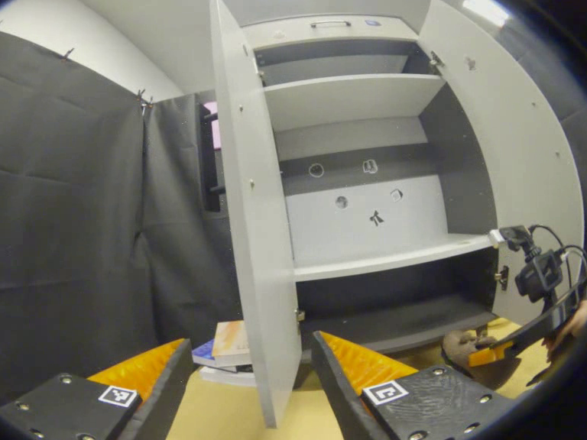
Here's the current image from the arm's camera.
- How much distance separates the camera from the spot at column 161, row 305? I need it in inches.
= 35.6
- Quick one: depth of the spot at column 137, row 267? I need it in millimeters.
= 860
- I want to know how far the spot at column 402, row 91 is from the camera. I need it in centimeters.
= 52.8
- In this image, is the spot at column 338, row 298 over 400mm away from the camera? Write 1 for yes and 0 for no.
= 1
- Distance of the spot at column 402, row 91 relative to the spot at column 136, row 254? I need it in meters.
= 1.174
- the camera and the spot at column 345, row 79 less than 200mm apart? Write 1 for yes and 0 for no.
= 0
